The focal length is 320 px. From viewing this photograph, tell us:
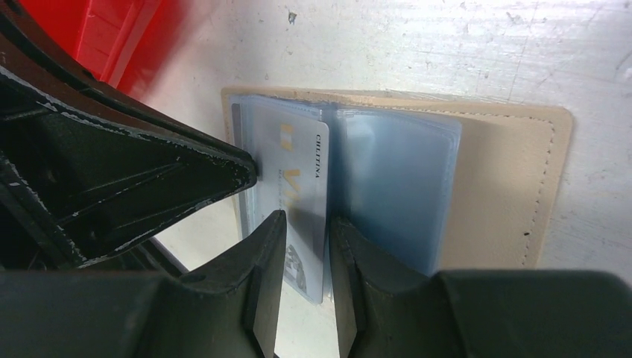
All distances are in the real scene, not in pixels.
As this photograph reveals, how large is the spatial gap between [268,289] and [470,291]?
67mm

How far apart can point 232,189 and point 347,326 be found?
0.093 m

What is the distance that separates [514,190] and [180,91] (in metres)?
0.205

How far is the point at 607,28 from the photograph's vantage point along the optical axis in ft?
0.249

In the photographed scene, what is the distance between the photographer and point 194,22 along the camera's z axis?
7.35 inches

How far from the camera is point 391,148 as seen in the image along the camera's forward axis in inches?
4.55

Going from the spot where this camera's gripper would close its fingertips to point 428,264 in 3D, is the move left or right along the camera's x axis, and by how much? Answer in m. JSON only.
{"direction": "right", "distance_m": 0.045}

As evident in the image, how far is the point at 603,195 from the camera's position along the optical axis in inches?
3.34

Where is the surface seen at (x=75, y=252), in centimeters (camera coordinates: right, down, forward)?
(-9.5, 2.9, 12.7)

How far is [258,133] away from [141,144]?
0.054 metres

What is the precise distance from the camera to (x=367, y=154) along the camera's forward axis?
0.406ft

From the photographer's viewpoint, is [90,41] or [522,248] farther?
[90,41]

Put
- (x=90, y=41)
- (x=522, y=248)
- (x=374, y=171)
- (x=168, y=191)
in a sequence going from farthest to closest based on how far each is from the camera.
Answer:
(x=90, y=41)
(x=168, y=191)
(x=374, y=171)
(x=522, y=248)

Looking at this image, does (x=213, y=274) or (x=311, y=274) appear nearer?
(x=213, y=274)

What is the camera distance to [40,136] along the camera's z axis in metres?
0.113

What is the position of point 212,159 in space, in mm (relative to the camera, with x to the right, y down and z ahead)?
(-46, -9, 146)

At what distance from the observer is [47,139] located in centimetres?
11.4

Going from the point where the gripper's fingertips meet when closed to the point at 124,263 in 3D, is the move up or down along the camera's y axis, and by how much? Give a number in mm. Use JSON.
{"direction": "down", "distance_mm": 89}

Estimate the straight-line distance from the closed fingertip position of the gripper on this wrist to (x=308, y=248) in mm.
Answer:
18

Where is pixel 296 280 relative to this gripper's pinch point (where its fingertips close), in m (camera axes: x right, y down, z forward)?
(-0.006, 0.035, 0.021)

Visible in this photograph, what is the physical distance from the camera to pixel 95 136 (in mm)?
120

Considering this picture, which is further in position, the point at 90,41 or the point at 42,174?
the point at 90,41

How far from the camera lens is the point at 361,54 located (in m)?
0.121

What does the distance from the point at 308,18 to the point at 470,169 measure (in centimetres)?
8.7

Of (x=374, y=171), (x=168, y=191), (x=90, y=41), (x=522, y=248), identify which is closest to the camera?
(x=522, y=248)

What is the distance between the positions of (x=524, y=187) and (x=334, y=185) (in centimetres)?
7.0

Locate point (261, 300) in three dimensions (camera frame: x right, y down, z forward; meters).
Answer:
(-0.013, 0.029, 0.077)
